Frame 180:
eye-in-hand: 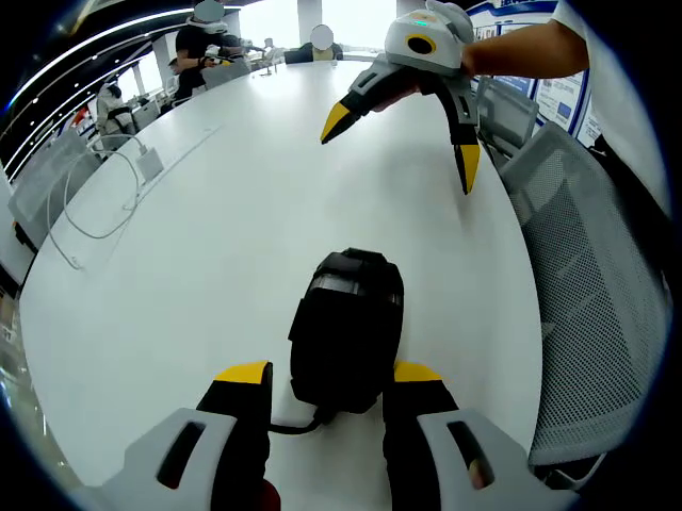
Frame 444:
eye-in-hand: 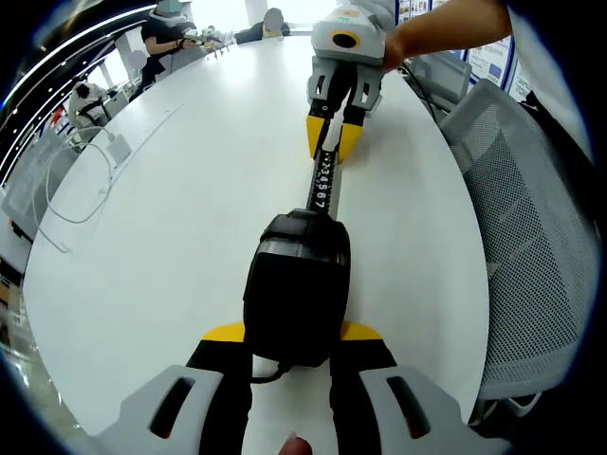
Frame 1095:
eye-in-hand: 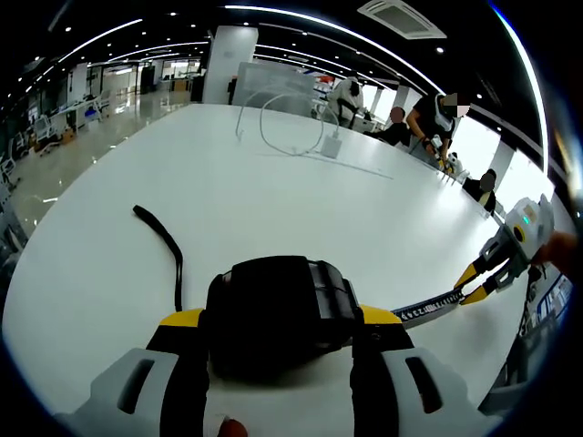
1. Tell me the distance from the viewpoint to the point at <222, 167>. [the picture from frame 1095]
12.3 inches.
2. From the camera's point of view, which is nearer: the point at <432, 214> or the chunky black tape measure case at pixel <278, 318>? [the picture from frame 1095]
The chunky black tape measure case at pixel <278, 318>, it seems.
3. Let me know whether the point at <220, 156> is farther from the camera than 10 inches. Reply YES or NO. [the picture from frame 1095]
YES
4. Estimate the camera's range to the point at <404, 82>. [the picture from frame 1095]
145.5 inches.
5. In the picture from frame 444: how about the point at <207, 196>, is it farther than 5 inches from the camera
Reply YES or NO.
YES
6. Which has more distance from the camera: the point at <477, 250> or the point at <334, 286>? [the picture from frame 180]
The point at <477, 250> is the more distant one.
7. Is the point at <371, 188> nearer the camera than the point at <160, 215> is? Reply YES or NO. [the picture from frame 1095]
NO
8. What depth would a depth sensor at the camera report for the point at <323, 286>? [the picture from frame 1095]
I'd say 3.1 inches.
